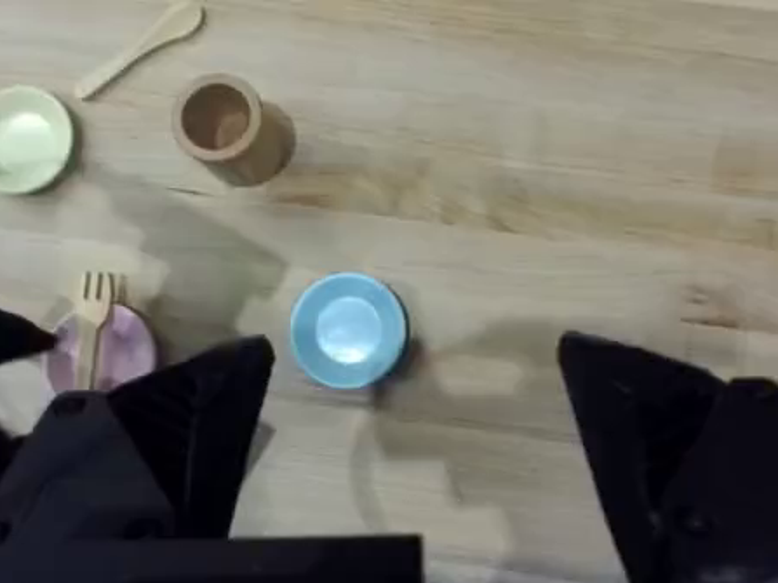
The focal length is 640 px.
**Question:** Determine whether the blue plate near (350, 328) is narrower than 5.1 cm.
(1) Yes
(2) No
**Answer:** 2

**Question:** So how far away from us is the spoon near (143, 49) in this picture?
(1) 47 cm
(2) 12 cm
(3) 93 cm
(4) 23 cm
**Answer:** 1

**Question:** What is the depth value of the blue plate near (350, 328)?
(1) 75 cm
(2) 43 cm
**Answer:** 2

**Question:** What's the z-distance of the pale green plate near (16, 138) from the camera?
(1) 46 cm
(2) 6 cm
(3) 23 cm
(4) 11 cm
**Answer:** 1

